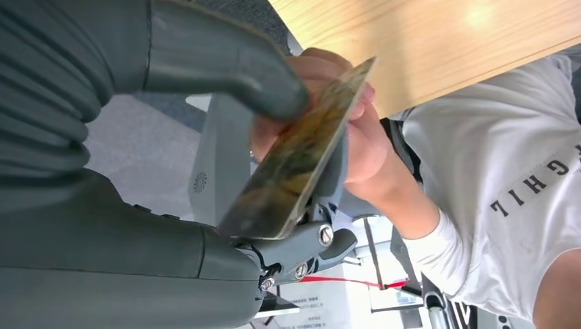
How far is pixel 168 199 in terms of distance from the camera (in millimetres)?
2748

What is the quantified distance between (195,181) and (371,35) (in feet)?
3.531

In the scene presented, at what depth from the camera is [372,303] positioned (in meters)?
5.209

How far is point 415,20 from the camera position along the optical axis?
0.360 meters

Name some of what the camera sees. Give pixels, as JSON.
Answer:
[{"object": "ID card", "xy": [301, 155]}]

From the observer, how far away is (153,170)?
2222 mm

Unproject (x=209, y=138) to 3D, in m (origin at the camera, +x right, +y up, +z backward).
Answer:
(-0.358, 0.132, -1.316)

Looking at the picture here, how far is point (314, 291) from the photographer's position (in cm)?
517.1

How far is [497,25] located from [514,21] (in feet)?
0.068

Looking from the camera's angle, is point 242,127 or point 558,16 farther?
point 242,127

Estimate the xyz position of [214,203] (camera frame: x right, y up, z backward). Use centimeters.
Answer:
(-29.5, -13.9, -116.1)

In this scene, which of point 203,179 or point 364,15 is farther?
point 203,179

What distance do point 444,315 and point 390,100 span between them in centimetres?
147.1

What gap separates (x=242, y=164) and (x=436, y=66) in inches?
41.08

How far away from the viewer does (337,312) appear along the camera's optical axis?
4.863 meters

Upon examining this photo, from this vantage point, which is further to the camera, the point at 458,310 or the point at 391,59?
the point at 458,310

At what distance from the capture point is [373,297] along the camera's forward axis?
206.61 inches

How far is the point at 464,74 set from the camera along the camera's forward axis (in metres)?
0.448
